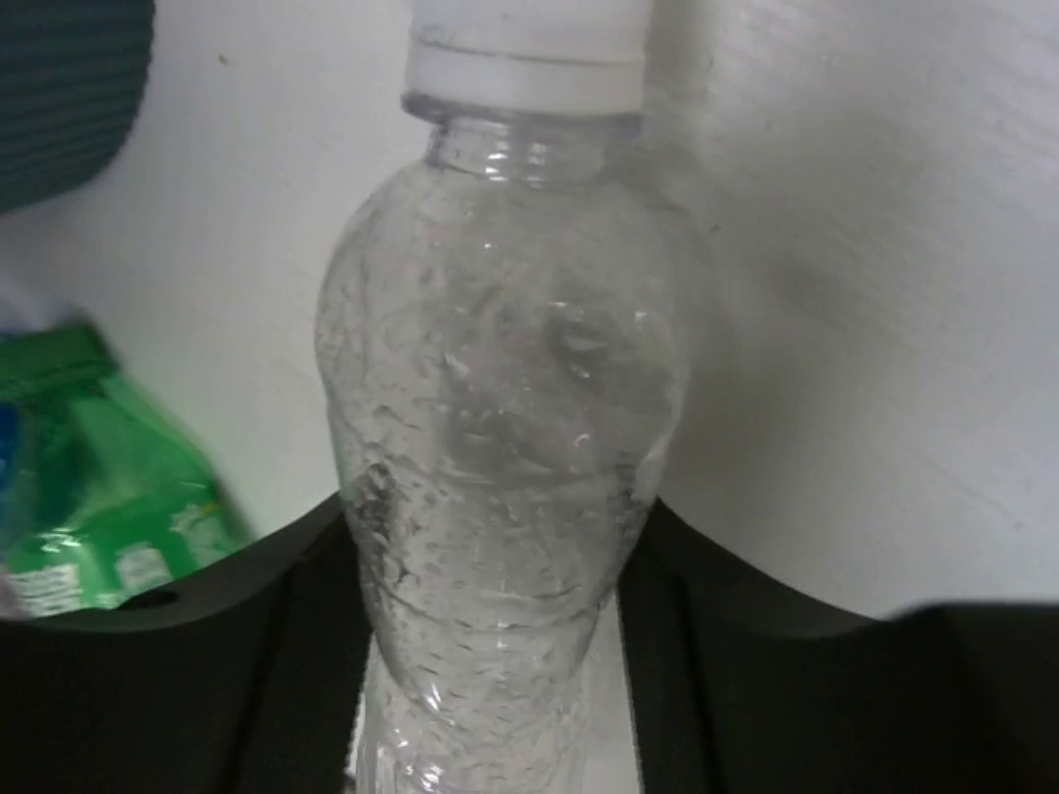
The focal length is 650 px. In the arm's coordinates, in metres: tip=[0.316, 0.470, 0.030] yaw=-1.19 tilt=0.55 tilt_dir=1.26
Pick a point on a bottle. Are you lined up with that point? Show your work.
Bottle: at (497, 430)
Where the gripper would land: (502, 479)
Error right in the image ≈ 0.020 m
Error up in the image ≈ 0.041 m
Image right, in the arm's axes = (cos(yaw), sin(yaw)) = (cos(-1.19), sin(-1.19)) = (0.372, -0.928)
Image up, in the arm's axes = (-sin(yaw), cos(yaw)) = (0.928, 0.372)
Move = error right × image right + error up × image up = 0.020 × (0.372, -0.928) + 0.041 × (0.928, 0.372) = (0.045, -0.003) m
New position = tip + move = (0.316, 0.470) + (0.045, -0.003) = (0.361, 0.467) m
Distance to move = √(0.045² + (-0.003)²) = 0.045 m
Lined up (within 0.02 m)? 0.045 ≥ 0.02, so no
